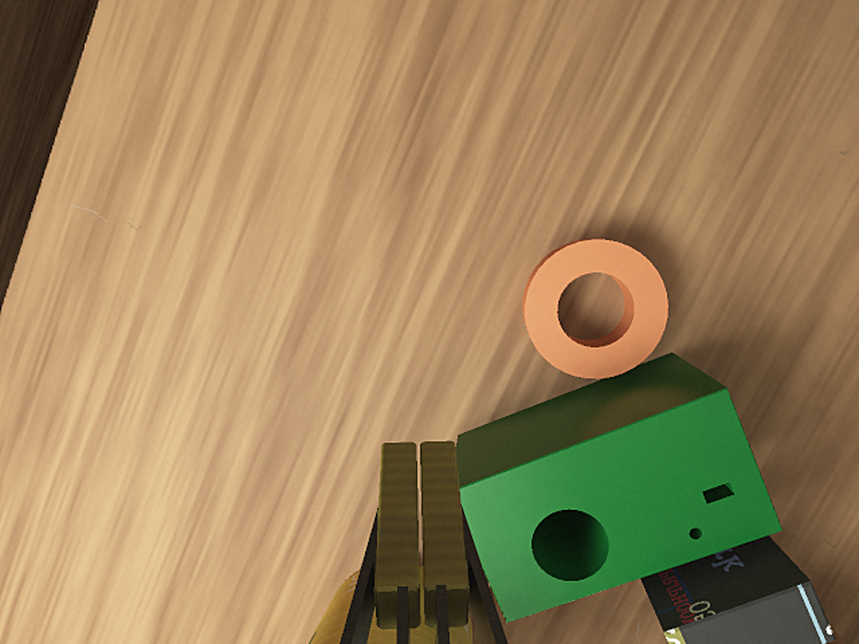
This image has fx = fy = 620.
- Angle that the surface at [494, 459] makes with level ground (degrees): 90
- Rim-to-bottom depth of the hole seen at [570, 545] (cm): 5.0
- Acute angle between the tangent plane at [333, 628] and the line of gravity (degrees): 3
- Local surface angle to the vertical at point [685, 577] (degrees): 0
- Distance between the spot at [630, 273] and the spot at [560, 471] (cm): 9.0
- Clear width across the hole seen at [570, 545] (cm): 2.8
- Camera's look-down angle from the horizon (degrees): 80
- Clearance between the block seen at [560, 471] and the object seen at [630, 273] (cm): 0.4
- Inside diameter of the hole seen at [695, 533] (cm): 0.4
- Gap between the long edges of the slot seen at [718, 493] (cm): 0.5
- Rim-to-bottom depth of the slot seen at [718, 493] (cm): 0.9
